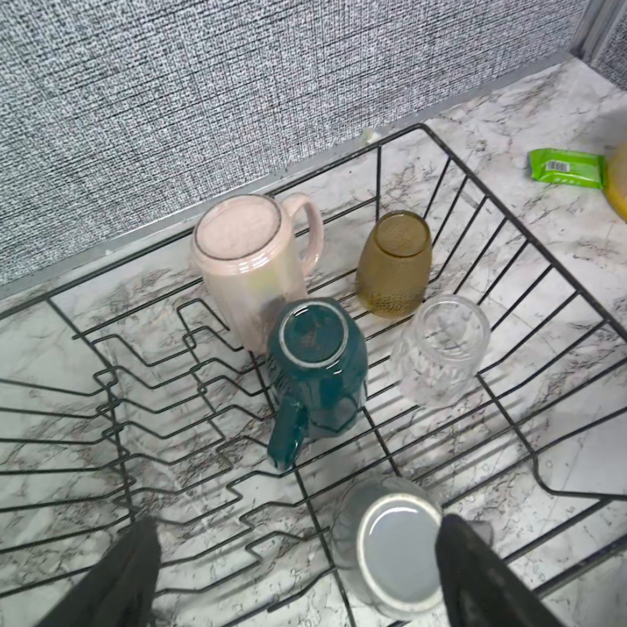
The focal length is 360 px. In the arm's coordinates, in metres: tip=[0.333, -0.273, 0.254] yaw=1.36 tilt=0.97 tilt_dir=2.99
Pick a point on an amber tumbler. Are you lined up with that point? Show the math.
Amber tumbler: at (394, 263)
Spot straight below the gripper: (314, 536)
Offset right in the picture ≈ 0.079 m
Offset up in the picture ≈ 0.192 m
Picture right, in the arm's axes = (cos(yaw), sin(yaw)) = (cos(1.36), sin(1.36)) = (0.209, 0.978)
Picture up, in the arm's axes = (-sin(yaw), cos(yaw)) = (-0.978, 0.209)
Move = offset right · picture right + offset up · picture up = 0.079 · (0.209, 0.978) + 0.192 · (-0.978, 0.209) = (-0.171, 0.117) m
Target = tip + move = (0.333, -0.273) + (-0.171, 0.117) = (0.162, -0.156) m
Length of the move = √((-0.171)² + 0.117²) = 0.207 m
Lined up (within 0.02 m)? 0.207 ≥ 0.02, so no
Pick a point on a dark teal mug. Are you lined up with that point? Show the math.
Dark teal mug: at (316, 341)
Spot straight below the gripper: (314, 536)
Offset right in the picture ≈ 0.010 m
Offset up in the picture ≈ 0.103 m
Picture right, in the arm's axes = (cos(yaw), sin(yaw)) = (cos(1.36), sin(1.36)) = (0.209, 0.978)
Picture up, in the arm's axes = (-sin(yaw), cos(yaw)) = (-0.978, 0.209)
Move = offset right · picture right + offset up · picture up = 0.010 · (0.209, 0.978) + 0.103 · (-0.978, 0.209) = (-0.099, 0.031) m
Target = tip + move = (0.333, -0.273) + (-0.099, 0.031) = (0.234, -0.242) m
Length of the move = √((-0.099)² + 0.031²) = 0.104 m
Lined up (within 0.02 m)? 0.104 ≥ 0.02, so no
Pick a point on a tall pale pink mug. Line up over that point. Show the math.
Tall pale pink mug: at (255, 270)
Spot straight below the gripper: (314, 536)
Offset right in the picture ≈ -0.034 m
Offset up in the picture ≈ 0.164 m
Picture right, in the arm's axes = (cos(yaw), sin(yaw)) = (cos(1.36), sin(1.36)) = (0.209, 0.978)
Picture up, in the arm's axes = (-sin(yaw), cos(yaw)) = (-0.978, 0.209)
Move = offset right · picture right + offset up · picture up = -0.034 · (0.209, 0.978) + 0.164 · (-0.978, 0.209) = (-0.167, 0.001) m
Target = tip + move = (0.333, -0.273) + (-0.167, 0.001) = (0.166, -0.272) m
Length of the move = √((-0.167)² + 0.001²) = 0.167 m
Lined up before moving (within 0.02 m)? 0.167 ≥ 0.02, so no
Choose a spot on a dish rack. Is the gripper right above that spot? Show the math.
Dish rack: at (126, 404)
Spot straight below the gripper: (314, 536)
Offset right in the picture ≈ -0.192 m
Offset up in the picture ≈ 0.114 m
Picture right, in the arm's axes = (cos(yaw), sin(yaw)) = (cos(1.36), sin(1.36)) = (0.209, 0.978)
Picture up, in the arm's axes = (-sin(yaw), cos(yaw)) = (-0.978, 0.209)
Move = offset right · picture right + offset up · picture up = -0.192 · (0.209, 0.978) + 0.114 · (-0.978, 0.209) = (-0.152, -0.164) m
Target = tip + move = (0.333, -0.273) + (-0.152, -0.164) = (0.181, -0.437) m
Length of the move = √((-0.152)² + (-0.164)²) = 0.224 m
Lined up (within 0.02 m)? 0.224 ≥ 0.02, so no
